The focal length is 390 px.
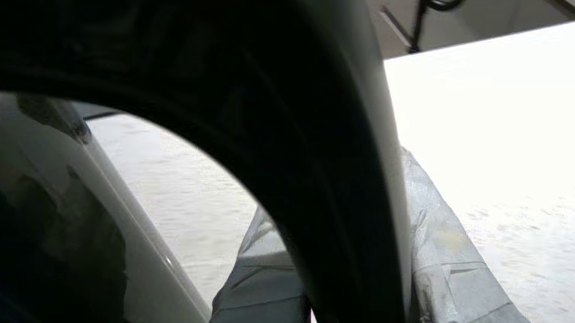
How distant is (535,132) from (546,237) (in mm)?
117

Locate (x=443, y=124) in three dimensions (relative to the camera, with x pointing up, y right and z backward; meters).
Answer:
(0.036, 0.149, -0.360)

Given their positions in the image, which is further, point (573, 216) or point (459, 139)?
point (459, 139)

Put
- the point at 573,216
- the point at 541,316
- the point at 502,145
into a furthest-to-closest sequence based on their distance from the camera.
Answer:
the point at 502,145
the point at 573,216
the point at 541,316

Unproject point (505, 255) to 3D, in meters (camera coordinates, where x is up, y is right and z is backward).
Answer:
(-0.068, 0.158, -0.262)

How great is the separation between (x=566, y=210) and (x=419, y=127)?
0.141m

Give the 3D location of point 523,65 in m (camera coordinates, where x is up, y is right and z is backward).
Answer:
(0.107, 0.263, -0.414)

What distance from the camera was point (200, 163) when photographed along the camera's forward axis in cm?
35.7

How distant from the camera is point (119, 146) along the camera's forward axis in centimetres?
38.6

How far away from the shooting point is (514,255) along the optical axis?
26.2 centimetres

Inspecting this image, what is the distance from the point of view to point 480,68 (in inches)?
16.42

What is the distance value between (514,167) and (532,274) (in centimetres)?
10.1

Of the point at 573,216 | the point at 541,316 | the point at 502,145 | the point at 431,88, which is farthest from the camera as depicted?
the point at 431,88

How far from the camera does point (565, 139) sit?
0.331 m

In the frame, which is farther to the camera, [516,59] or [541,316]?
[516,59]

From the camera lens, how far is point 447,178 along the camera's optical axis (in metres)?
0.315

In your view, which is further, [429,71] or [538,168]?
[429,71]

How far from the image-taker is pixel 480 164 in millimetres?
321

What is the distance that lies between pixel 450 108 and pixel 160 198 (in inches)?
11.22

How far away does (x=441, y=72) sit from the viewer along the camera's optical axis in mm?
419

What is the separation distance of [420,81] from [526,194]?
16.8 centimetres

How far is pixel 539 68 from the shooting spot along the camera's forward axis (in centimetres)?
40.7

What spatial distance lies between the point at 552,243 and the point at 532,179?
2.40 inches
